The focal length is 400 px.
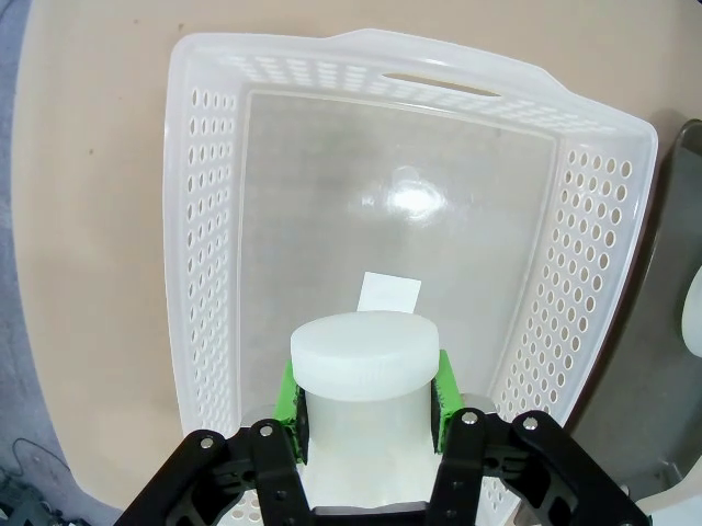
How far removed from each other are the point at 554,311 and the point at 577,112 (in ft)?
0.391

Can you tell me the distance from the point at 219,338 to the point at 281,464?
0.143 m

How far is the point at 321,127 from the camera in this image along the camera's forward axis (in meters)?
0.202

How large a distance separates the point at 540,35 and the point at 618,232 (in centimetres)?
12.3

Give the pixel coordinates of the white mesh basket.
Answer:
(203, 219)

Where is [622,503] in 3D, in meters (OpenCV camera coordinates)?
(0.064, 0.056, 0.066)

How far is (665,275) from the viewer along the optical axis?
241 millimetres

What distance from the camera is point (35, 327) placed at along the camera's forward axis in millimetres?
237

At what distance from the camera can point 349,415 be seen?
0.119 m

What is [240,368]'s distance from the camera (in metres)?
0.250

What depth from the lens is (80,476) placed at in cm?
29.9

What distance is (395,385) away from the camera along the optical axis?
0.388 feet

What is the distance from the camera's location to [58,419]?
0.270 m

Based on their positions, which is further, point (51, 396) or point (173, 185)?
point (51, 396)

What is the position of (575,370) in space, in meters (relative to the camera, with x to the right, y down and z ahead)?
(0.121, 0.055, 0.186)

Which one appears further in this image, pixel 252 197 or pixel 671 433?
pixel 671 433

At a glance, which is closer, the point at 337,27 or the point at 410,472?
the point at 410,472

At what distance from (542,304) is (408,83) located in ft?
0.502
